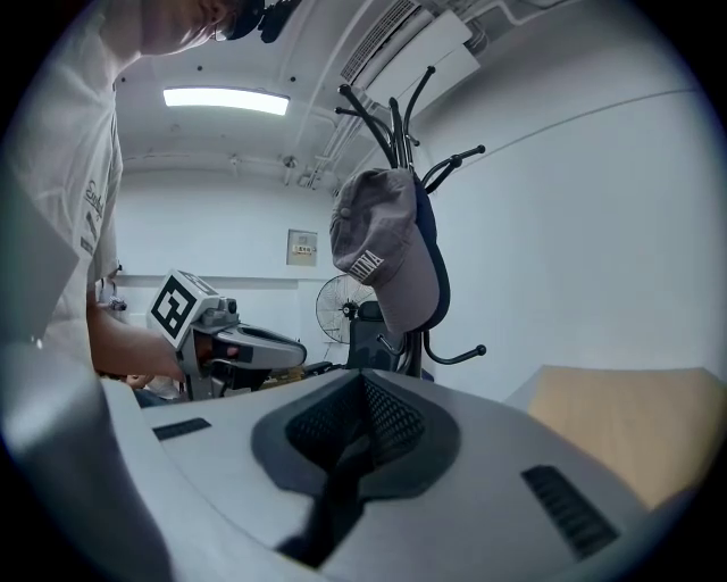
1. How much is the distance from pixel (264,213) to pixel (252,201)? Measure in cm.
25.0 cm
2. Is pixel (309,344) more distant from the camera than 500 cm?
No
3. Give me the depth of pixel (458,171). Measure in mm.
1104 mm
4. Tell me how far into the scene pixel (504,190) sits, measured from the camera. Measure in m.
0.835 m
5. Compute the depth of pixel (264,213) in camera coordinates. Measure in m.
2.178 m
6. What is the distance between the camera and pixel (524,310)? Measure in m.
0.775 m
